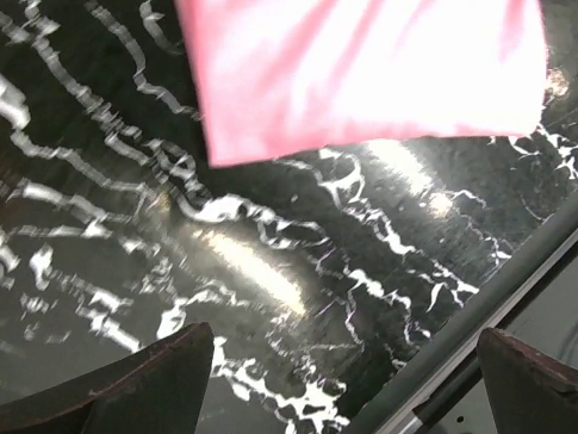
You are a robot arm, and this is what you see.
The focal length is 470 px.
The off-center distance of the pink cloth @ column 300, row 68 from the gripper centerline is 2.5 cm to the left.
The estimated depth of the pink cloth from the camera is 23.3 cm.
